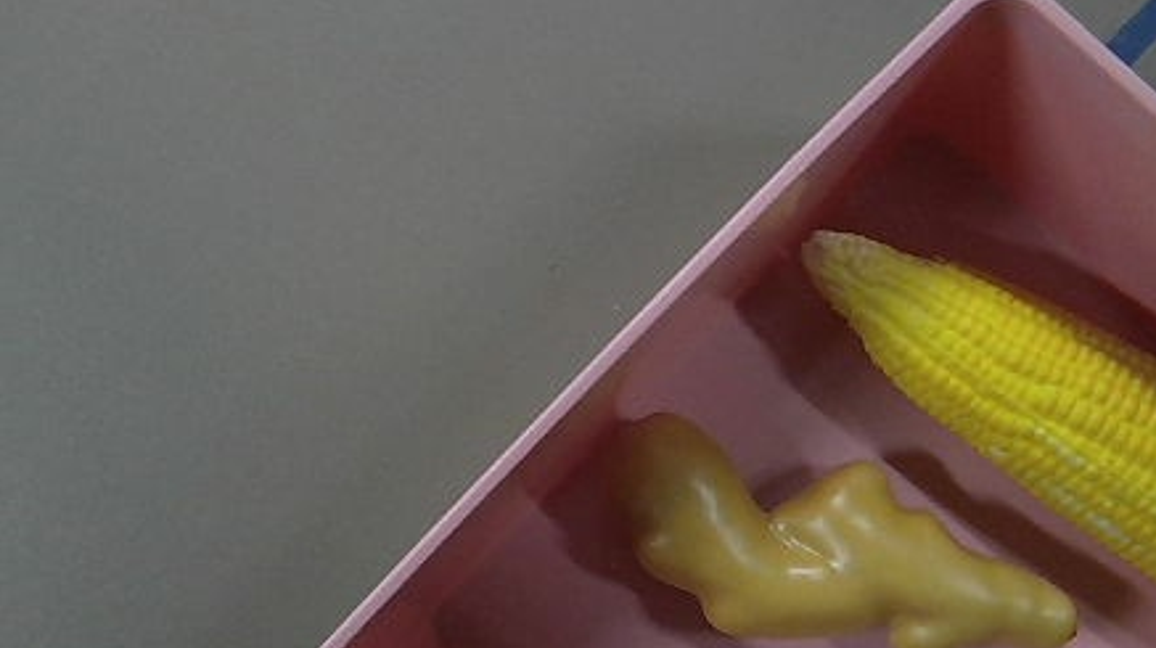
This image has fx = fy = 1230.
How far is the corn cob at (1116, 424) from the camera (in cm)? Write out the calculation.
True size ~ 4.8 cm
Endpoints: (1063, 513), (1155, 359)
Apparent size = sqrt((1155 - 1063)**2 + (513 - 359)**2) = 179 px
Depth = focal length * true size / apparent size = 1230 * 4.8 / 179 = 33.0 cm
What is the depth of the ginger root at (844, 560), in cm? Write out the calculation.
True size ~ 12.6 cm
Endpoints: (624, 507), (1077, 617)
Apparent size = sqrt((1077 - 624)**2 + (617 - 507)**2) = 466 px
Depth = focal length * true size / apparent size = 1230 * 12.6 / 466 = 33.3 cm
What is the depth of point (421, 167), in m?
0.393
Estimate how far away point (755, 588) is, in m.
0.342
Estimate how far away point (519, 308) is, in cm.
38.6
